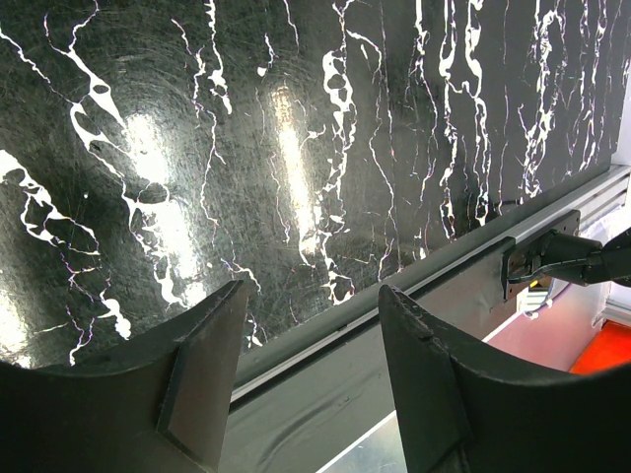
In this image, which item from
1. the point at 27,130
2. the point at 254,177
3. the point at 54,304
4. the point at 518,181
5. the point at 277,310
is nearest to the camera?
the point at 27,130

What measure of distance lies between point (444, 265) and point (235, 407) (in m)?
0.265

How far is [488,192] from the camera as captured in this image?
0.439m

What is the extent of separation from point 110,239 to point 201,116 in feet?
0.299

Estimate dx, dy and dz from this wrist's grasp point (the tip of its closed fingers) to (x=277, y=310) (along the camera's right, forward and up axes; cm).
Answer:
(-2.9, 15.6, -3.7)

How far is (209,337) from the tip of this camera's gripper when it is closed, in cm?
5.8

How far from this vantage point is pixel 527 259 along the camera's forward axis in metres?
0.512

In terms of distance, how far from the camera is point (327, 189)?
0.305 metres

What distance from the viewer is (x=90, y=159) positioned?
0.206 meters

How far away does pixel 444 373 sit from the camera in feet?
0.241

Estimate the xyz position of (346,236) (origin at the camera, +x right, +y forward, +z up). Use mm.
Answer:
(25, 328, 4)

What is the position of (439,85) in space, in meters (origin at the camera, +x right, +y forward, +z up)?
(0.112, 0.350, 0.142)

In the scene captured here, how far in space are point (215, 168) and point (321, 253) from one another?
11.3 centimetres

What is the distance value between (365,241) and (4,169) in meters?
0.254

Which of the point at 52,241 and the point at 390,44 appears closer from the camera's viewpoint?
the point at 52,241

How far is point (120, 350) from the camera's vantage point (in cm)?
7.8

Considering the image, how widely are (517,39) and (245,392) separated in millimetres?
441

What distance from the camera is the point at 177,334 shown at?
8.9 centimetres

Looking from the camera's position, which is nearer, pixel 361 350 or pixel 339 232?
pixel 339 232

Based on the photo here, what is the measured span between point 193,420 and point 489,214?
0.437 metres

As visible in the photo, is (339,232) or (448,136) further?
(448,136)

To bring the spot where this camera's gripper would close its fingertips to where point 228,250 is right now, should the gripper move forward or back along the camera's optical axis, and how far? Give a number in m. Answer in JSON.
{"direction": "forward", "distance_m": 0.118}

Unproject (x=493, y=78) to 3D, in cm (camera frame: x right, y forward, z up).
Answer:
(18.3, 39.4, 16.8)

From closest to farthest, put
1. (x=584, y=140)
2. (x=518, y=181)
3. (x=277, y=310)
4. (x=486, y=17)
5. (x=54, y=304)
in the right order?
(x=54, y=304)
(x=277, y=310)
(x=486, y=17)
(x=518, y=181)
(x=584, y=140)

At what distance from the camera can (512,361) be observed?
7.6cm

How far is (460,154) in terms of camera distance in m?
0.393

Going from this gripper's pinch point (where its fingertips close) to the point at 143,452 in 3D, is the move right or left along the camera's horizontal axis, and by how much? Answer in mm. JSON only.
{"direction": "left", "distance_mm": 29}
